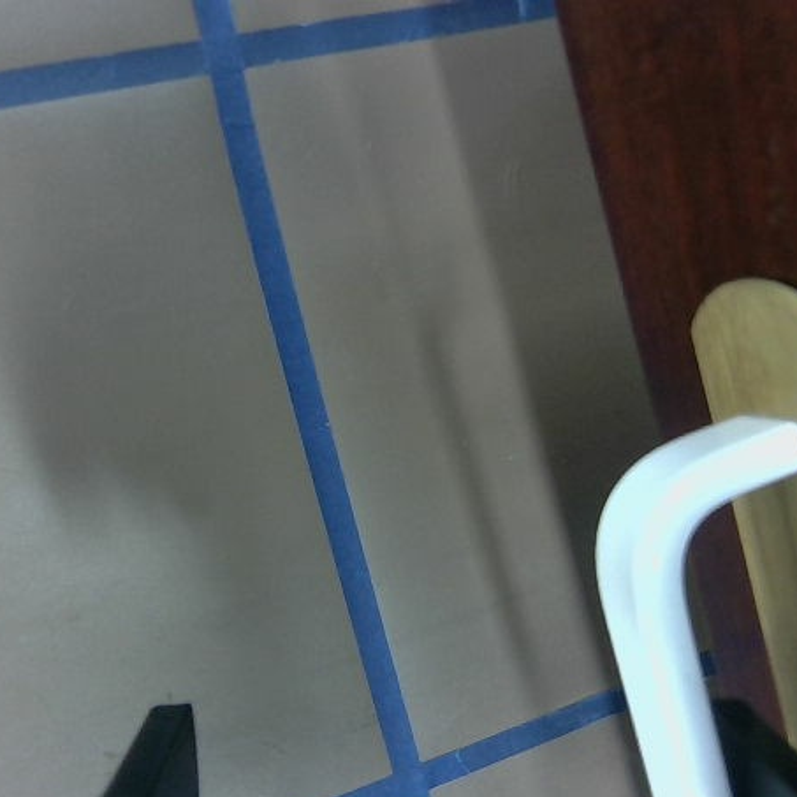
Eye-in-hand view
**Question:** how much sideways and how much vertical for the gripper to target the handle seen at <671, 600>
Roughly is fine.
**Answer:** 0.03 meters to the right, then 0.03 meters up

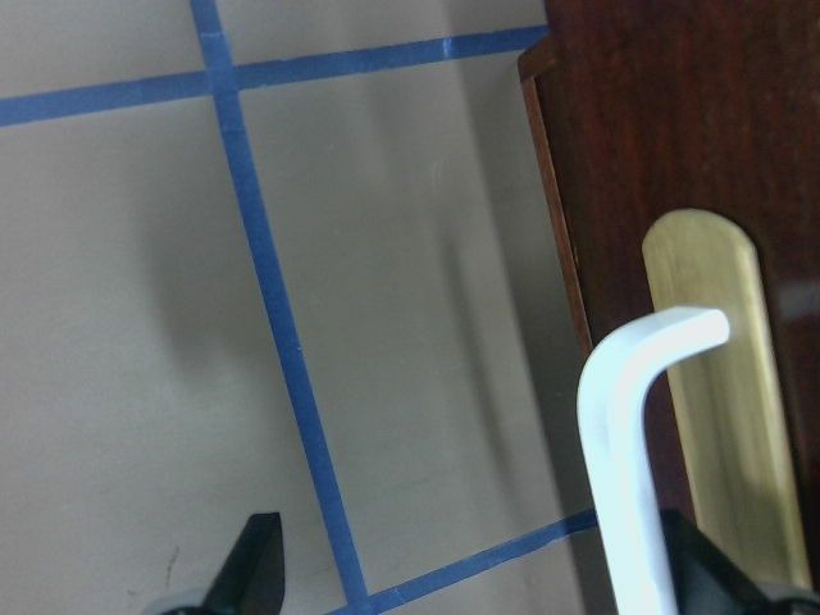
**Question:** how much sideways and how much vertical for the gripper to target the handle seen at <628, 437>
Roughly is fine.
**Answer:** 0.04 meters to the right, then 0.03 meters up

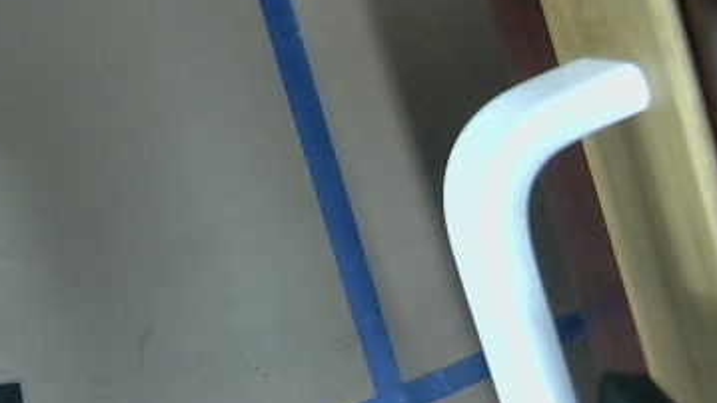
**Question:** how much sideways and how much vertical for the gripper to target the white handle seen at <504, 246>
Roughly is fine.
**Answer:** 0.03 meters to the right, then 0.03 meters up

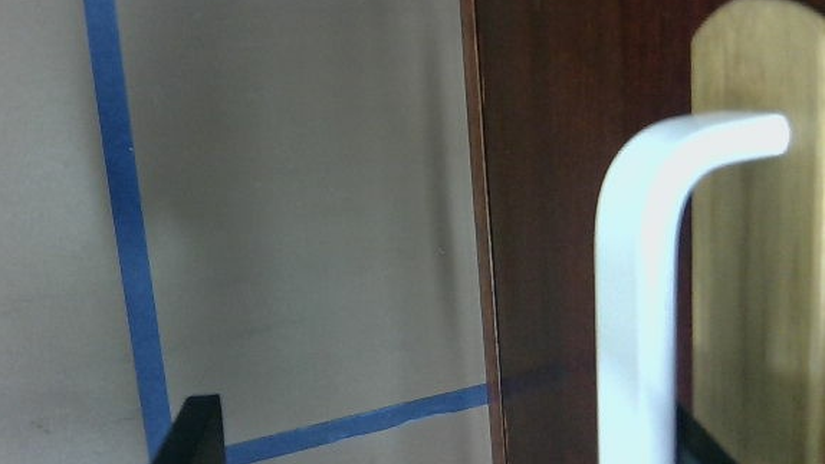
**Question:** how much sideways and how much vertical for the gripper to target the handle seen at <638, 309>
Roughly is fine.
**Answer:** 0.04 meters to the right, then 0.03 meters up

